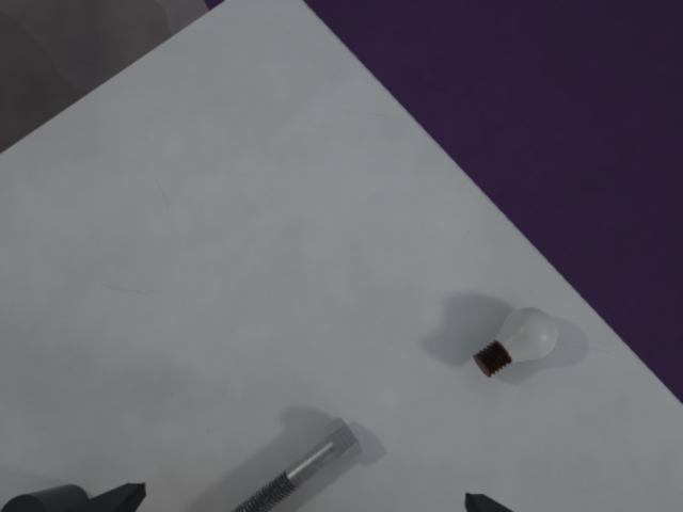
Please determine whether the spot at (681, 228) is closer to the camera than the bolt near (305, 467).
Nope
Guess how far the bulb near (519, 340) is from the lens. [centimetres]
22.0
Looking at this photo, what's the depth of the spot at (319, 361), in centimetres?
24.6
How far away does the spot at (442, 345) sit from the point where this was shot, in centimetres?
24.3
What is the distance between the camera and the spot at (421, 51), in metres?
1.045
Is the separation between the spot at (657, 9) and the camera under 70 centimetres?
Nope
